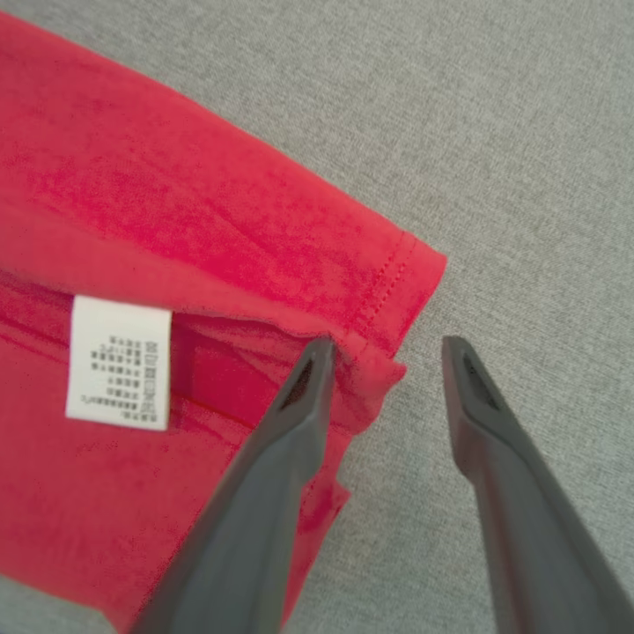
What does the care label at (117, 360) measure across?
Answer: About 28mm
